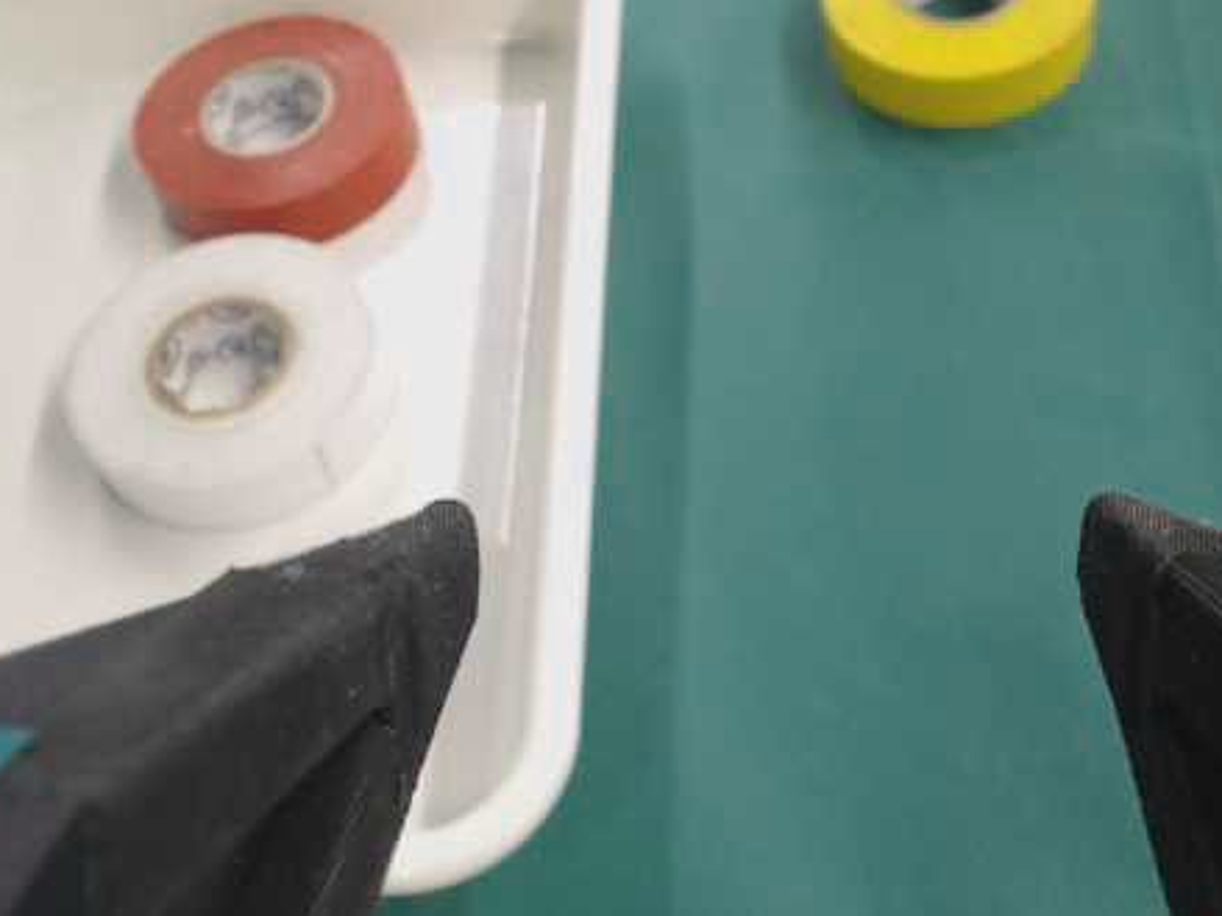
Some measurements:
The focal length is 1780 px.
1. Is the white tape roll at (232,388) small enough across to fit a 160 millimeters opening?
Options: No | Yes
Yes
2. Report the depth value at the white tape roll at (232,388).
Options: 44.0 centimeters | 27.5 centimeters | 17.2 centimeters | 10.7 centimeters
44.0 centimeters
